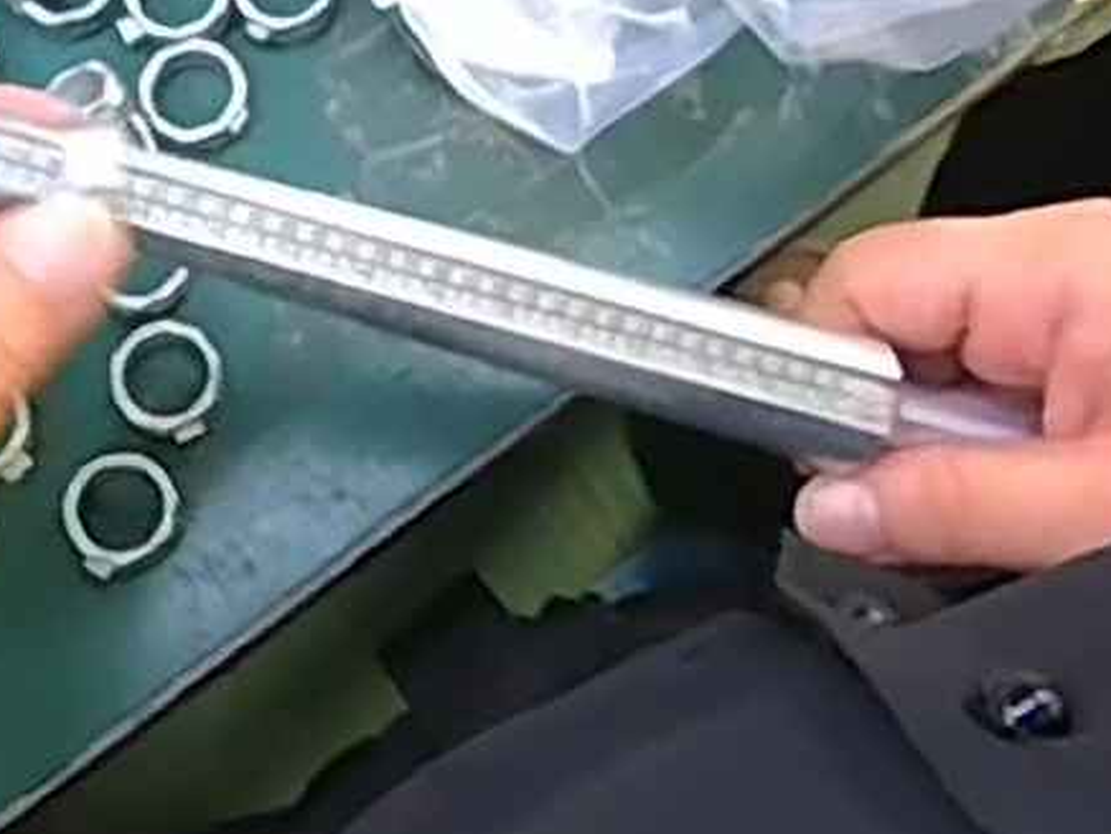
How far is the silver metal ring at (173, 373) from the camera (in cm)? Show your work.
Edges: (173, 318), (173, 445)
Actual size ≈ 2.4 cm
Size in the image = 445 − 318 = 127 px
Focal length ≈ 1810 px
Distance from the camera = focal length × actual size / size in the image = 1810 × 2.4 / 127 = 34.2 cm
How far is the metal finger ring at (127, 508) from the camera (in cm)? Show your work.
Edges: (116, 450), (116, 582)
Actual size ≈ 2.4 cm
Size in the image = 582 − 450 = 132 px
Distance from the camera = focal length × actual size / size in the image = 1810 × 2.4 / 132 = 32.9 cm
